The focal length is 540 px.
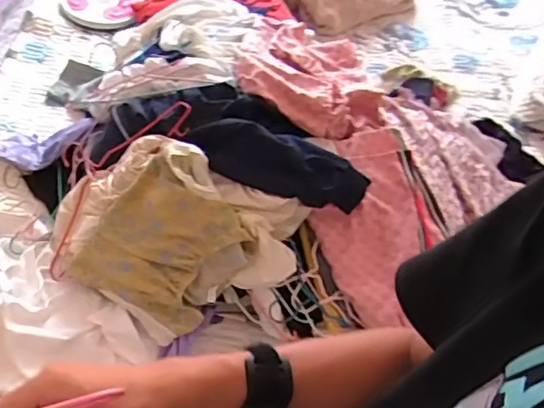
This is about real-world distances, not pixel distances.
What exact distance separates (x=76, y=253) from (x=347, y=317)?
1.760 feet

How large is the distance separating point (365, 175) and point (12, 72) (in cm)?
100.5

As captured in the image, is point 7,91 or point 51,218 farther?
point 7,91

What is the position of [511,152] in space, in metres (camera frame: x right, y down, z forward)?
(0.619, -0.132, 1.563)

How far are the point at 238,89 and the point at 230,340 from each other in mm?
500

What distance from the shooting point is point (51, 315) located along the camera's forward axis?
0.97m

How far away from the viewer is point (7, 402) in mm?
338

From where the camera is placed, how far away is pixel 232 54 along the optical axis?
1.21 meters

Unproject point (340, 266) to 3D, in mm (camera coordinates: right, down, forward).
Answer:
(124, 118, 1049)

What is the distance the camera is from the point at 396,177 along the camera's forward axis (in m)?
1.10

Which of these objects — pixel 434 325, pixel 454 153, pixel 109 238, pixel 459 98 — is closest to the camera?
pixel 434 325

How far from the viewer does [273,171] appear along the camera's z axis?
0.98m

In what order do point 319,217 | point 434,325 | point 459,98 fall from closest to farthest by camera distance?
point 434,325, point 319,217, point 459,98

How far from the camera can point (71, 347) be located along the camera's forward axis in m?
0.95

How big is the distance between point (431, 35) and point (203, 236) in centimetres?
114.6

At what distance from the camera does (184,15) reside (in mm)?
1385

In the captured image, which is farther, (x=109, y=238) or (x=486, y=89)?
(x=486, y=89)

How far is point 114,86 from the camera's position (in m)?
1.20

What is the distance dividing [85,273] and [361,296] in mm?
521

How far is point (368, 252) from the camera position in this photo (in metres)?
1.06

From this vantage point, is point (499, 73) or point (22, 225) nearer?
point (22, 225)

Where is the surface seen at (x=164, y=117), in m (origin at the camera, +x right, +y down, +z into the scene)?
(-0.210, -0.168, 1.039)

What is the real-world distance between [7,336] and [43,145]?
0.51 metres
